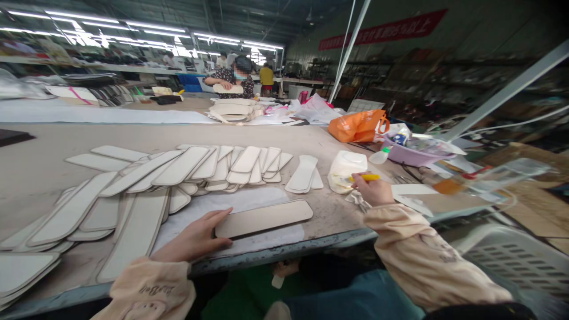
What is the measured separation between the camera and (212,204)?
0.401 metres

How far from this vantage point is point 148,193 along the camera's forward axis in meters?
0.353

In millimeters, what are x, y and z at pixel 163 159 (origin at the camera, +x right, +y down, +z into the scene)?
(-384, -22, 452)

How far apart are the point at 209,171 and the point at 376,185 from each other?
0.466m

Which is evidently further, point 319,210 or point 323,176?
point 323,176

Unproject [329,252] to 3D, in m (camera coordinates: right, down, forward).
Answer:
(0.267, 0.637, 0.750)

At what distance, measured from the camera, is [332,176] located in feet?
1.667

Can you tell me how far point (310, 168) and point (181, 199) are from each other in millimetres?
445

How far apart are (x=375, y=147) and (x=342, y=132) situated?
0.242 m

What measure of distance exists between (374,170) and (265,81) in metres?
5.392

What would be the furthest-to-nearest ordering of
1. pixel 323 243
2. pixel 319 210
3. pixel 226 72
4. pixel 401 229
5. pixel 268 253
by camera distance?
pixel 226 72 > pixel 319 210 > pixel 323 243 > pixel 268 253 > pixel 401 229

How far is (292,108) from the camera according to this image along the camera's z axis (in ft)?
4.752

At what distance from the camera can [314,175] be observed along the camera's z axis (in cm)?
52.9

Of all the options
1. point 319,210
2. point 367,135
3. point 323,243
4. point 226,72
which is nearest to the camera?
point 323,243

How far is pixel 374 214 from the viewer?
30.0cm

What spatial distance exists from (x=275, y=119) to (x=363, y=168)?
2.812 ft

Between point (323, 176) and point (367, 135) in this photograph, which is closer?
point (323, 176)

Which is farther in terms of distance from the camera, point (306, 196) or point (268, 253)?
point (306, 196)

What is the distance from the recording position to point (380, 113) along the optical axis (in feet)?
2.586

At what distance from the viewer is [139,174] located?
0.387 metres

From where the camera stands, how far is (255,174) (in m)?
0.475

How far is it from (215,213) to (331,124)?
96.9 centimetres

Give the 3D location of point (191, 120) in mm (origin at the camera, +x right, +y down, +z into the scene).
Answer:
(-589, -384, 911)
